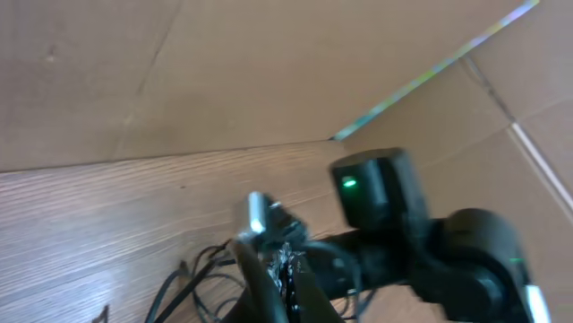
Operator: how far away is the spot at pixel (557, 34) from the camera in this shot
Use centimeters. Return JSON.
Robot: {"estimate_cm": 63.5}
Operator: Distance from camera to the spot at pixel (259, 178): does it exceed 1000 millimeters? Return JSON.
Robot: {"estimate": false}
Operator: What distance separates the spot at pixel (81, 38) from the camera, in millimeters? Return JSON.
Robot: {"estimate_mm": 282}
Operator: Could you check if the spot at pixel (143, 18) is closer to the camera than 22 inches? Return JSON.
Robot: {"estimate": true}
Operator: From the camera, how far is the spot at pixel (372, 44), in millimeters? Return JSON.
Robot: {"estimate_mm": 535}
